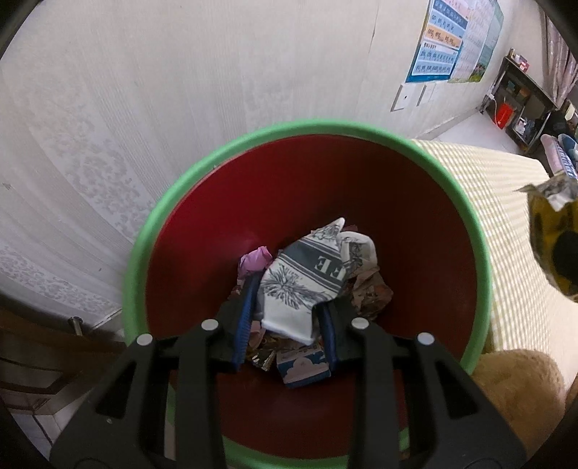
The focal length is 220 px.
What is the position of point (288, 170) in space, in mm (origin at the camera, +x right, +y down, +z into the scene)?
(1, -52, 198)

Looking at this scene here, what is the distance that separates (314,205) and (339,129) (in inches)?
3.69

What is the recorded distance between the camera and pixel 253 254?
267 millimetres

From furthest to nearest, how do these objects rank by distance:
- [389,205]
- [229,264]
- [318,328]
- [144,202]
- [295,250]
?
[144,202] > [229,264] > [389,205] > [295,250] > [318,328]

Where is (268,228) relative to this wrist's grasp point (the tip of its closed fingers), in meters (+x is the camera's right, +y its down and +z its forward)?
(-0.021, -0.034, 0.121)

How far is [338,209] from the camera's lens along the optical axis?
9.51 inches

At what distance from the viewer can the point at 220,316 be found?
0.281ft

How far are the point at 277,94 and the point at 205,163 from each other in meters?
0.213

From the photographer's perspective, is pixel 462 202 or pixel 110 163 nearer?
pixel 462 202

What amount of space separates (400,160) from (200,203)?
0.167 meters

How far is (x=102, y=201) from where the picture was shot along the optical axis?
233 mm

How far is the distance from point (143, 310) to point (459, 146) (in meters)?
0.374

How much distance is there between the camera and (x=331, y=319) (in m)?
0.085

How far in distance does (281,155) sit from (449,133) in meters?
1.405

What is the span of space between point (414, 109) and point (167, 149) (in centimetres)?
74.4

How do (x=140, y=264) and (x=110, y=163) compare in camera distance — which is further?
(x=110, y=163)

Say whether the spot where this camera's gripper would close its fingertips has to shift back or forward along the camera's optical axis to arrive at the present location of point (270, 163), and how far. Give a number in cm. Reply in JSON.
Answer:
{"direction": "forward", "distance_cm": 5.5}

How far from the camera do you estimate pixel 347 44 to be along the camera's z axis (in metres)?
0.266

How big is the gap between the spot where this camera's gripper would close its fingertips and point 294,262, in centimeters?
2.7

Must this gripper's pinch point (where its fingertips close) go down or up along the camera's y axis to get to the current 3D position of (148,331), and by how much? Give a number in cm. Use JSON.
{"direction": "down", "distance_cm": 2.2}

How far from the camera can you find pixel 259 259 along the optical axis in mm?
267

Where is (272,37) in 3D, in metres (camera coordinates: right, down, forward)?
(-0.019, -0.243, 0.204)

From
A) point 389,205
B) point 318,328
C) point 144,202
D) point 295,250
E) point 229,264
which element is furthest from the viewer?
point 144,202

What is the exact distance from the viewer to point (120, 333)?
480 millimetres

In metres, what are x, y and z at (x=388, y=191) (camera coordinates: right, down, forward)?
(0.096, -0.035, 0.193)

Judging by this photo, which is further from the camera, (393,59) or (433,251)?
(393,59)

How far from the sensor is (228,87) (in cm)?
23.8
